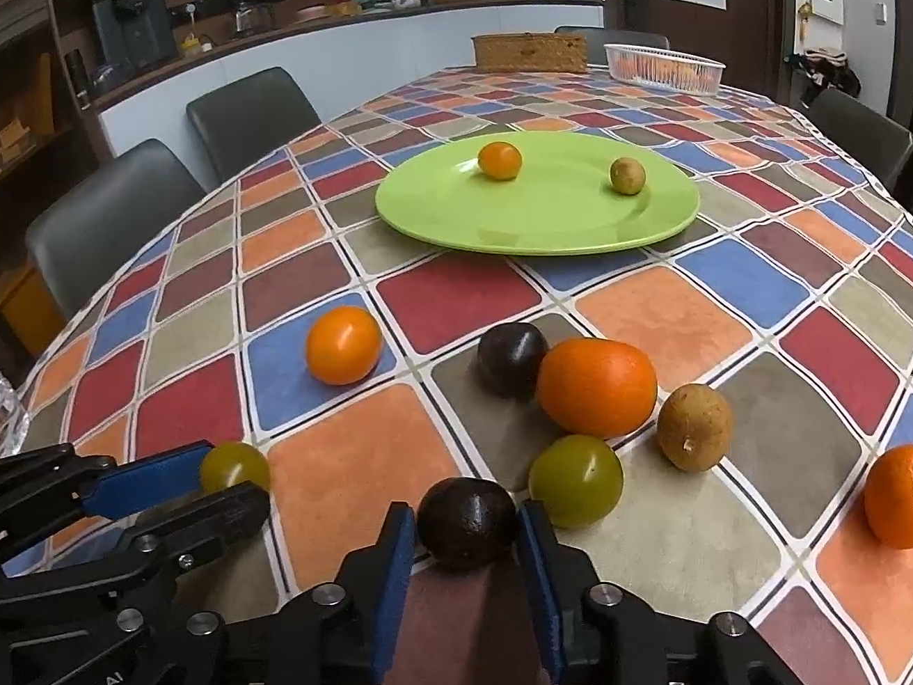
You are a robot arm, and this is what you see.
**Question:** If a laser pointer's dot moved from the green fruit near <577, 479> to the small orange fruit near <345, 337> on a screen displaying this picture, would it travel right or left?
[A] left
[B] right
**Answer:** [A]

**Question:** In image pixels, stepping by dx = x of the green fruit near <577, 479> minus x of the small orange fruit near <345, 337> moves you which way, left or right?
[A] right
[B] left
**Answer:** [A]

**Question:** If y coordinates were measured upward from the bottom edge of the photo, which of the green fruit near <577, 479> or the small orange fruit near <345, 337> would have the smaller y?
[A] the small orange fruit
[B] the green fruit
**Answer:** [B]

